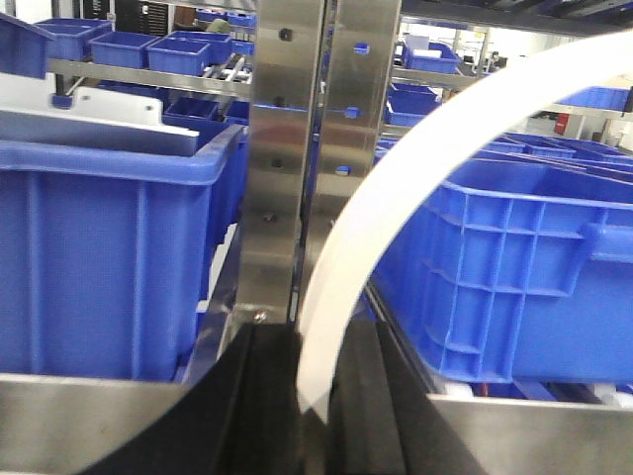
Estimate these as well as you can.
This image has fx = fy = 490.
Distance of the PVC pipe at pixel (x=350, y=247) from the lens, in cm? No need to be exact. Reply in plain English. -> In camera coordinates, the PVC pipe at pixel (x=350, y=247) has a depth of 10 cm.
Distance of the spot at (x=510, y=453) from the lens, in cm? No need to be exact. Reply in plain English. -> In camera coordinates, the spot at (x=510, y=453) has a depth of 43 cm.
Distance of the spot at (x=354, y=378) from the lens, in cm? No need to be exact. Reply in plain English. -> In camera coordinates, the spot at (x=354, y=378) has a depth of 9 cm.
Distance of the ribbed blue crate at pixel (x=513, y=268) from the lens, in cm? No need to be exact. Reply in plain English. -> In camera coordinates, the ribbed blue crate at pixel (x=513, y=268) has a depth of 39 cm.
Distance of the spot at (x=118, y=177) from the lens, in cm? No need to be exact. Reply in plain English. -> In camera coordinates, the spot at (x=118, y=177) has a depth of 30 cm.
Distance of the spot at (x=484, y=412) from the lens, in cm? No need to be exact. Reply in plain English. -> In camera coordinates, the spot at (x=484, y=412) has a depth of 43 cm.
